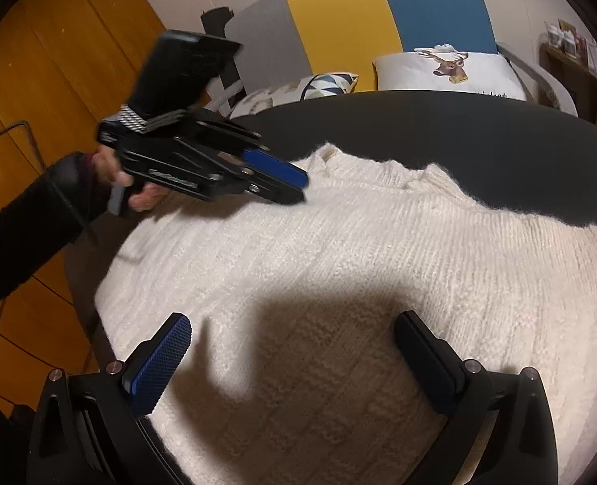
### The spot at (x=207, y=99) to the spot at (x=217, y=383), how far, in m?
1.730

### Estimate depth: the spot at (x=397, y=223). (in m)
0.158

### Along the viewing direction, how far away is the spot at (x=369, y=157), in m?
0.235

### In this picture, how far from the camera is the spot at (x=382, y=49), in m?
0.622

